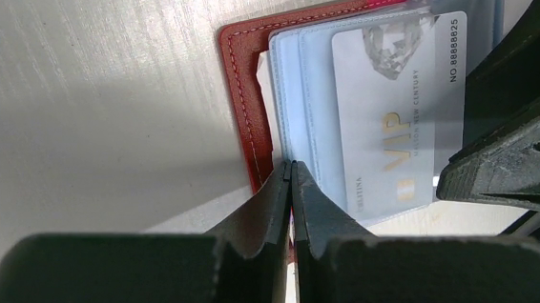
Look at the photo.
Please say whether the pale VIP card located at 396,121 lies to the right of the robot's hand. (yes/no)
Yes.

what's the forward distance to the pale VIP card located at 396,121 from the fingertips along the tool axis
In inches, please.
0.8in.

